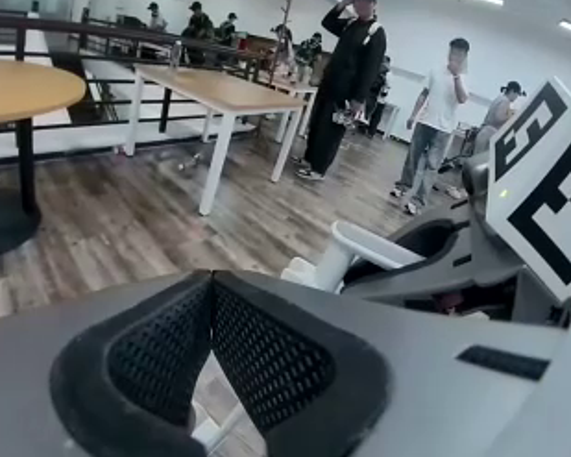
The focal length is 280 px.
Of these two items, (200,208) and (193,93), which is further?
(200,208)

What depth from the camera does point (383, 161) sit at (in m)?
4.17

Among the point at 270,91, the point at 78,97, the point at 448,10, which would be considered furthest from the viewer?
the point at 448,10

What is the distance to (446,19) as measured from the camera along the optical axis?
4.37 metres

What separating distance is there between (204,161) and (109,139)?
2.725ft

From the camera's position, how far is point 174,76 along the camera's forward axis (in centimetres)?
158.0

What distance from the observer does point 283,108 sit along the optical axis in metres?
1.74

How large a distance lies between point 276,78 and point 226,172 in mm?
1564

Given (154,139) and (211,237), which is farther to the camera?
(154,139)

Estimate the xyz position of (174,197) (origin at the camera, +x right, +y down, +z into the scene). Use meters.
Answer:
(-0.725, -0.184, 1.759)

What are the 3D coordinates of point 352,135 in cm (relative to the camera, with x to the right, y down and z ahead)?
(124.9, -159.6, 495.8)

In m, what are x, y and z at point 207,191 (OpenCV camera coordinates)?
(-0.460, -0.210, 1.638)

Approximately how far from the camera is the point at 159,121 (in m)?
2.21

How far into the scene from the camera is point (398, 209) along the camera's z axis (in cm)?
286.5

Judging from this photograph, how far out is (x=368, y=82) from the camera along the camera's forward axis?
85.07 inches

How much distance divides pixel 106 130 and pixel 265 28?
4621 mm

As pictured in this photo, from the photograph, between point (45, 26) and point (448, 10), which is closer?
point (45, 26)

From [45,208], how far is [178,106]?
6.324 feet

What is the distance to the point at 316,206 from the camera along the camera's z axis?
2371 millimetres

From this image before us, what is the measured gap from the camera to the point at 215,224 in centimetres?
170.3

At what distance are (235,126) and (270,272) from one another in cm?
213.6

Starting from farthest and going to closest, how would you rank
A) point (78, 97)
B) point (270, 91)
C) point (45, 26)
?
point (270, 91) → point (45, 26) → point (78, 97)

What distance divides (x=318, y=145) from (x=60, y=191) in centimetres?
219.9
